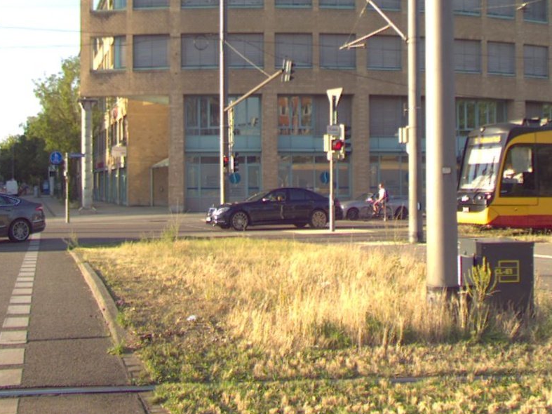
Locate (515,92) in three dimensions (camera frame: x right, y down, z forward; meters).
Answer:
(15.05, -7.10, 45.38)

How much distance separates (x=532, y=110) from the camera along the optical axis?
4692cm

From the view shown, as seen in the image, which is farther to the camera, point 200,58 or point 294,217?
point 200,58

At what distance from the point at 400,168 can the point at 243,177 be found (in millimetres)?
9646

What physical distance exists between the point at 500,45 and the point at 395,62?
7.53 metres

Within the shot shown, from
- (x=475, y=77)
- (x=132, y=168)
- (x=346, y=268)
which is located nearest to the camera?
(x=346, y=268)

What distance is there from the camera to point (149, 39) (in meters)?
40.6

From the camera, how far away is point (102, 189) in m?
71.8

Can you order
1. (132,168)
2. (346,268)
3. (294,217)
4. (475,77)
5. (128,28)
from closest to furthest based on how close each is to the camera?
(346,268) < (294,217) < (128,28) < (475,77) < (132,168)

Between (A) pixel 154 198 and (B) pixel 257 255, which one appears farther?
(A) pixel 154 198

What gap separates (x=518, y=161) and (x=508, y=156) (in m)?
0.37

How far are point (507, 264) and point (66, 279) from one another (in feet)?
21.5

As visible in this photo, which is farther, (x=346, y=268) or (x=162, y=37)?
(x=162, y=37)

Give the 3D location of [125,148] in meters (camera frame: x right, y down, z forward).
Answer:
(-11.56, -4.32, 52.50)

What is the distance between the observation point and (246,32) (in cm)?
4050

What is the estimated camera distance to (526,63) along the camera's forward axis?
45950 millimetres

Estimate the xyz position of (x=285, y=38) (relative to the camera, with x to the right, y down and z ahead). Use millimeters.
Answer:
(470, -9684, 40964)

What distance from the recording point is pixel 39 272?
11719mm

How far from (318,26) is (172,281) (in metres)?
33.2

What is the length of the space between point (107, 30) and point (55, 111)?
12.3m

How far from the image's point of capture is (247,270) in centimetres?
1137

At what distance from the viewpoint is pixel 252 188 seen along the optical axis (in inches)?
1638

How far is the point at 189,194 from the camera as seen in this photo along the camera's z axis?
41.4m
